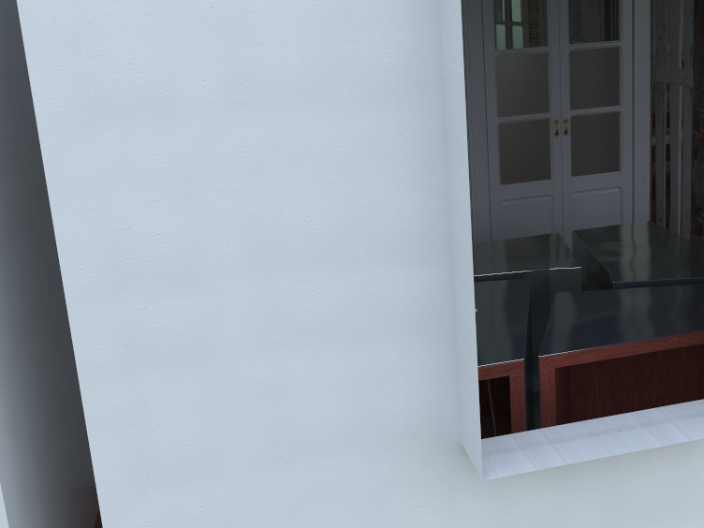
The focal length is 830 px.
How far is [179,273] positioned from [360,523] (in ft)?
3.11

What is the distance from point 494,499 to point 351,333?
73 cm

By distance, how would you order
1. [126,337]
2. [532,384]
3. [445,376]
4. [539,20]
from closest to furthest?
[126,337] < [445,376] < [532,384] < [539,20]

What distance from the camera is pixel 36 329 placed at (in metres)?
2.88

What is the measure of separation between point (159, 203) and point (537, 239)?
2.75 metres

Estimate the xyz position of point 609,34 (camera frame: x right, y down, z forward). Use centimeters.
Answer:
(168, -150, 521)

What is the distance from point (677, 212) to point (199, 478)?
173 inches

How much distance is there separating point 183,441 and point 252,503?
0.93ft

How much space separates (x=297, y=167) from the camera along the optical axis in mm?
2210

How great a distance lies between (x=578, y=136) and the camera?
212 inches

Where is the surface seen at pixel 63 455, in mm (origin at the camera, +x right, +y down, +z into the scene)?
(-1023, 673, 3097)

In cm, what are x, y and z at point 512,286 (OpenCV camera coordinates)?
(74, 11, 382)

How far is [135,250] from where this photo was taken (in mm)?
2208

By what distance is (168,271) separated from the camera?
2.24 metres

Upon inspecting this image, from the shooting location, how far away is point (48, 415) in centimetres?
293

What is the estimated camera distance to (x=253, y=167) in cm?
219

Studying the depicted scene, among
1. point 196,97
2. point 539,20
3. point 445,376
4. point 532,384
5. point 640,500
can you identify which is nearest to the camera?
point 196,97

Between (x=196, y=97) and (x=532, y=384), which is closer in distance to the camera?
(x=196, y=97)

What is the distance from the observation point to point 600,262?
159 inches

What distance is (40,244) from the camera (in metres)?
3.05

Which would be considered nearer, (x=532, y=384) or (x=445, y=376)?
(x=445, y=376)

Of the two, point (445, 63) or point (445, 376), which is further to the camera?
point (445, 376)

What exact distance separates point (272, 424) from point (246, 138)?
0.82 metres
